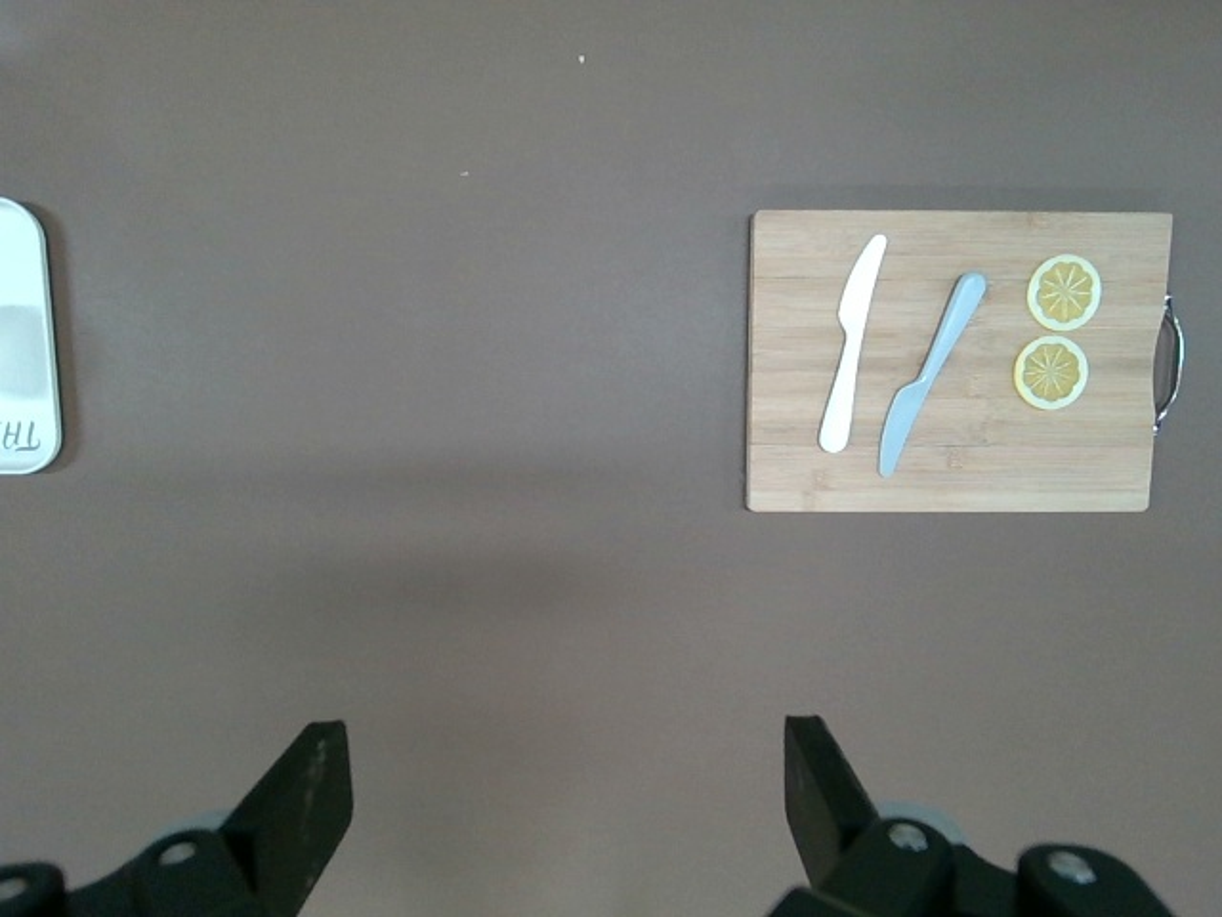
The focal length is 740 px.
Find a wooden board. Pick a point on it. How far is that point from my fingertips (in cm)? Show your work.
Where the fingertips would meet: at (567, 730), depth ≈ 16.4 cm
Wooden board: at (982, 449), depth ≈ 59.3 cm
Forward = object depth - fingertip depth = 59.3 - 16.4 = 42.9 cm
Right of the fingertips ≈ 30.7 cm
Down from the fingertips ≈ -6.9 cm
Distance = √(forward² + right² + down²) = √(42.9² + 30.7² + (-6.9)²) = 53.2 cm
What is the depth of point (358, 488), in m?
0.611
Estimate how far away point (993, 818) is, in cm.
63.9
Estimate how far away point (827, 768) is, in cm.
12.3
